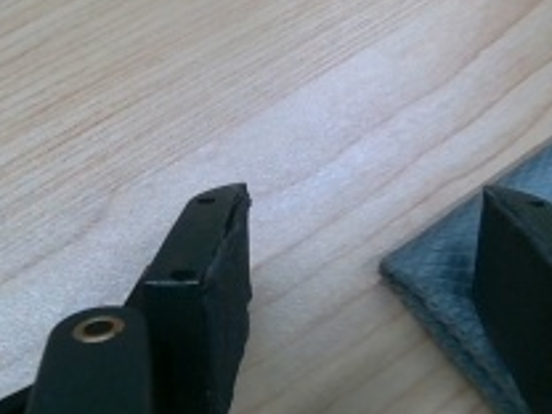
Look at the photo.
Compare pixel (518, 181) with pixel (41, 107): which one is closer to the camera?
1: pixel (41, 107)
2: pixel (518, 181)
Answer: 2: pixel (518, 181)
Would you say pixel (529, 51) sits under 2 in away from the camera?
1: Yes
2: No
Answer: 2: No
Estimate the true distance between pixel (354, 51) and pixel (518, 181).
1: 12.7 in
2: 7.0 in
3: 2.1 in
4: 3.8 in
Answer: 3: 2.1 in
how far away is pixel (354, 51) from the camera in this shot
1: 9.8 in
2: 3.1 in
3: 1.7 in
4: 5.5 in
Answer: 4: 5.5 in
